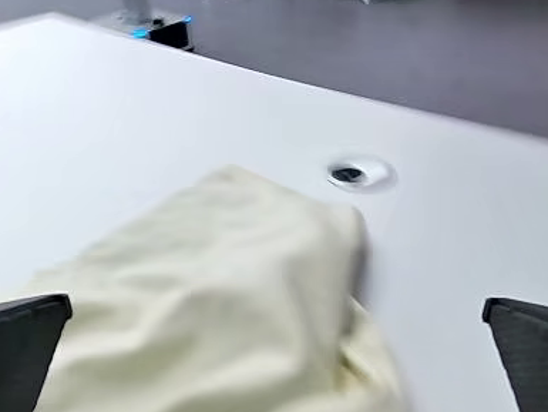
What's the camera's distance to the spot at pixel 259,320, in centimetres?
23.4 centimetres
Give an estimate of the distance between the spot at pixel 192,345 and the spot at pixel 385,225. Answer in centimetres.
16.0 centimetres
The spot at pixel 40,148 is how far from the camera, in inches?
16.1 inches
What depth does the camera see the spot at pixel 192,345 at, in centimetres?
21.9 centimetres
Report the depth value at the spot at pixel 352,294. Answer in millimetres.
249 millimetres
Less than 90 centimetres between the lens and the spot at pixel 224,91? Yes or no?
Yes
